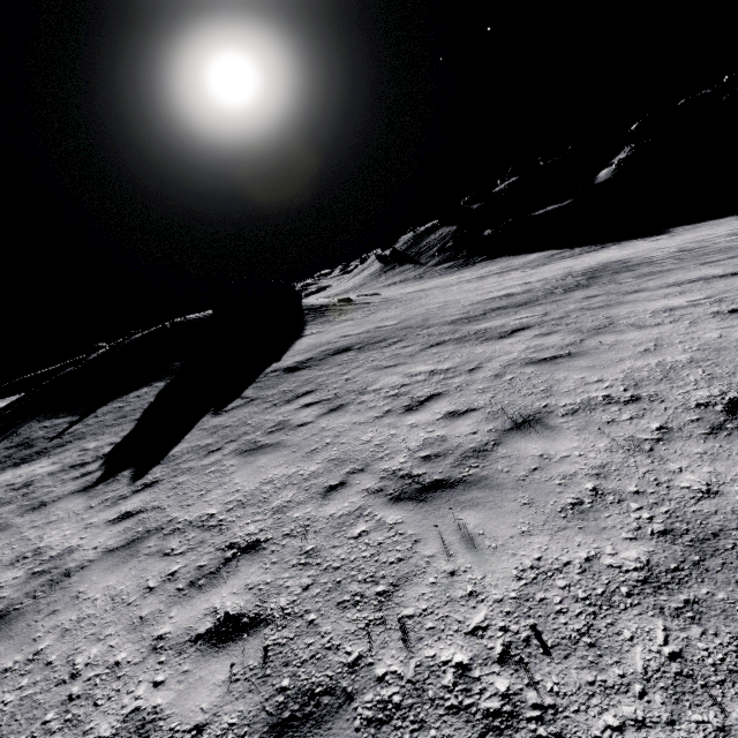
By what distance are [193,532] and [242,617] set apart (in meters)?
2.10

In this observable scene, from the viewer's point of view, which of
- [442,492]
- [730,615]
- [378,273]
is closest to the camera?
[730,615]

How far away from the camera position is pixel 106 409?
618 inches

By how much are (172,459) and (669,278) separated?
14647 millimetres

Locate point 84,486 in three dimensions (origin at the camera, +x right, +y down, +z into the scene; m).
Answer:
(-6.48, 2.67, 8.41)

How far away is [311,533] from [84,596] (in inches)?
114

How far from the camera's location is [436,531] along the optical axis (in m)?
3.68

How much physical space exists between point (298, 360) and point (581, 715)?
42.8 feet

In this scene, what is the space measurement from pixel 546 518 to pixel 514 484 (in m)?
0.58

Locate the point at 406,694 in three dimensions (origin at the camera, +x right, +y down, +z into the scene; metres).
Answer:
(0.24, 2.10, 2.38)

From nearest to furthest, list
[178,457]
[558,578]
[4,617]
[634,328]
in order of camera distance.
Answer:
[558,578], [4,617], [634,328], [178,457]

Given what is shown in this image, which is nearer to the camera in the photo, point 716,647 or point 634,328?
point 716,647

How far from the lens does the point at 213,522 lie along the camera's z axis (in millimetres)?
5137

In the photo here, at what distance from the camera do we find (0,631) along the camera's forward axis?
4.30m

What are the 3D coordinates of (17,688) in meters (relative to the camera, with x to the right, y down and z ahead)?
(-3.25, 2.96, 3.42)

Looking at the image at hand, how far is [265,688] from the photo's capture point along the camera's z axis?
2699mm

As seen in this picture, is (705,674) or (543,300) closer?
(705,674)

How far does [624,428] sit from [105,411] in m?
18.0

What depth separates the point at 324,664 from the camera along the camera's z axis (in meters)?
2.74

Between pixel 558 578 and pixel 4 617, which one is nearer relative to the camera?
pixel 558 578

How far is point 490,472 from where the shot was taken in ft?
14.1

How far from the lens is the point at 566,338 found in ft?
26.2

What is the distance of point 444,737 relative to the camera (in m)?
2.12
